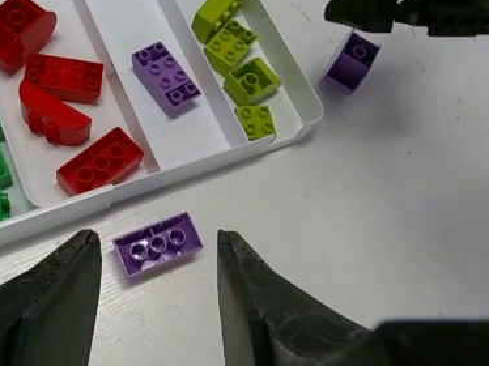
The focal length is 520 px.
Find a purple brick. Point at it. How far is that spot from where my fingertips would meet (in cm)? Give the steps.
Where the fingertips would meet: at (157, 241), depth ~ 14.9 cm
Purple brick: at (352, 62), depth ~ 47.1 cm
Ahead = object depth - fingertip depth = 47.1 - 14.9 = 32.2 cm
Right of the fingertips ~ 16.8 cm
Down from the fingertips ~ -12.9 cm
Distance = sqrt(ahead**2 + right**2 + down**2) = sqrt(32.2**2 + 16.8**2 + (-12.9)**2) = 38.5 cm
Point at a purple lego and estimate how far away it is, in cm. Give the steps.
Pixel: (164, 77)
Edge pixels: (143, 50), (185, 106)
Size in the image = sqrt((185 - 143)**2 + (106 - 50)**2) = 70 px
Actual size ~ 6.3 cm
Depth = focal length * actual size / size in the image = 520 * 6.3 / 70 = 46.8 cm
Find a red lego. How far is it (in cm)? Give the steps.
Pixel: (114, 156)
Edge pixels: (67, 192), (134, 141)
Size in the image = sqrt((134 - 67)**2 + (192 - 141)**2) = 84 px
Actual size ~ 6.9 cm
Depth = focal length * actual size / size in the image = 520 * 6.9 / 84 = 42.7 cm
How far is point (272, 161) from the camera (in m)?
0.463
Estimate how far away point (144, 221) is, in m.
0.418
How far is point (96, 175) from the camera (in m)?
0.403
